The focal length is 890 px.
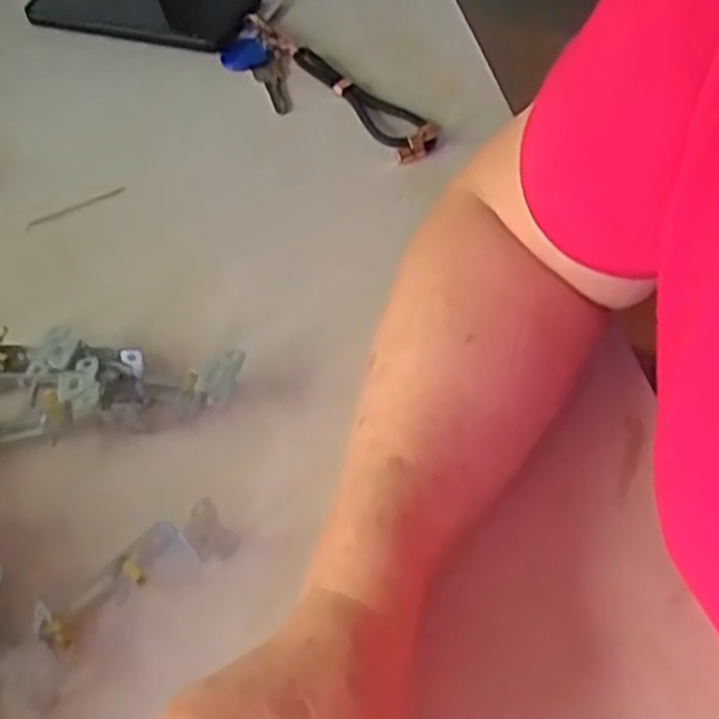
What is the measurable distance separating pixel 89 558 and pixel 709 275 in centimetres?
29.2

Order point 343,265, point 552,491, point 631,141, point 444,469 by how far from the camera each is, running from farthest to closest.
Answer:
point 343,265
point 552,491
point 444,469
point 631,141

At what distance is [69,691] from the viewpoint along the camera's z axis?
1.237 feet

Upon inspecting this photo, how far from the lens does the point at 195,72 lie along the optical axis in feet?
2.060

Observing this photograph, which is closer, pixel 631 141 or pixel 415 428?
pixel 631 141

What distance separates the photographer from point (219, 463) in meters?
0.435

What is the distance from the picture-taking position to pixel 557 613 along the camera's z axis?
15.04 inches

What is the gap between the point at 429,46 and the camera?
63.3 cm

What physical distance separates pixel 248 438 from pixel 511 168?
18.4 centimetres

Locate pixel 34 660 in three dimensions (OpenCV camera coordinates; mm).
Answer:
(-139, 128, 382)

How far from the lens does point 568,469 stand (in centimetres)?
42.3

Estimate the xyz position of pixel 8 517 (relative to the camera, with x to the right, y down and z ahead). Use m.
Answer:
(-0.167, 0.075, 0.427)

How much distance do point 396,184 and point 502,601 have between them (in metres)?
0.280

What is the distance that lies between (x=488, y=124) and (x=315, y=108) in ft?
0.385

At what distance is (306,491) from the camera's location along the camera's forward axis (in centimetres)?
42.8

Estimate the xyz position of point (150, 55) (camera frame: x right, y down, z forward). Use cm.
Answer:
(-15.0, -21.8, 64.6)

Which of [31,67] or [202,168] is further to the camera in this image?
[31,67]

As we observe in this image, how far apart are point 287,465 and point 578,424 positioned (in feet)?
0.474

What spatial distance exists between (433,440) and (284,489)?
0.092m

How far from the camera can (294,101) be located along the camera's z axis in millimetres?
606

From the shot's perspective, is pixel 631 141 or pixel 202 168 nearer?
pixel 631 141

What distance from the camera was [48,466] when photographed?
441mm

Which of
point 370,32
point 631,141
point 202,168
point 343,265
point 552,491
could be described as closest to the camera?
point 631,141
